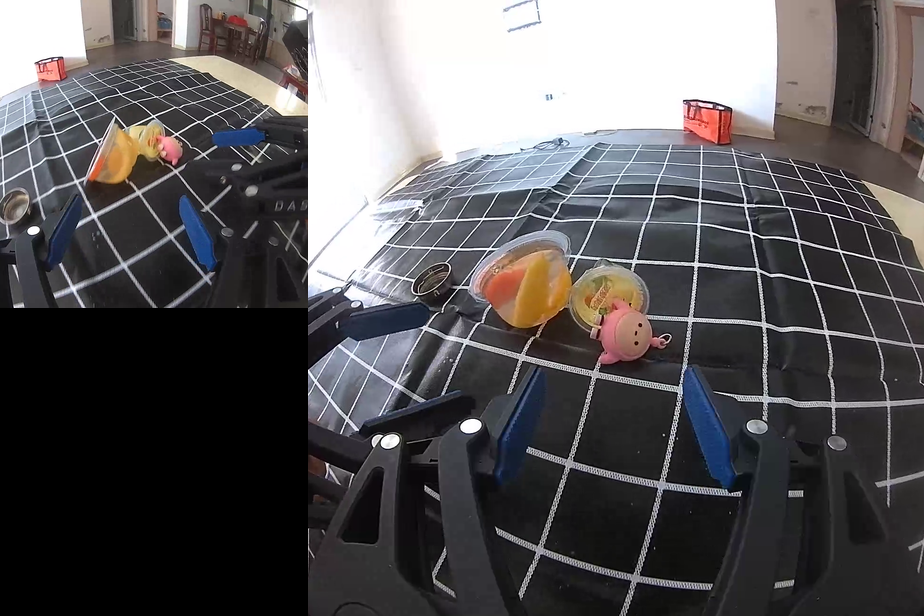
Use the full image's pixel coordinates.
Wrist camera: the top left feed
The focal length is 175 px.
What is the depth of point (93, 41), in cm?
275.3
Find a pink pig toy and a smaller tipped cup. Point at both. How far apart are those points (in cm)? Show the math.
Pink pig toy: pixel (170, 151), depth ≈ 18.6 cm
Smaller tipped cup: pixel (150, 142), depth ≈ 19.0 cm
Offset in the image plane ≈ 2.3 cm
Depth offset = 19.0 − 18.6 = 0.4 cm
Distance = √(offset in the image plane² + depth offset²) = √(2.3² + 0.4²) = 2.3 cm
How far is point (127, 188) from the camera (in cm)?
17.4
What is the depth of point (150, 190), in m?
0.17
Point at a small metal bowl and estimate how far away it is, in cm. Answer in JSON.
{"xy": [14, 207], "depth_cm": 15.2}
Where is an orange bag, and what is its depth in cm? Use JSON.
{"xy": [49, 69], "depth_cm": 153.0}
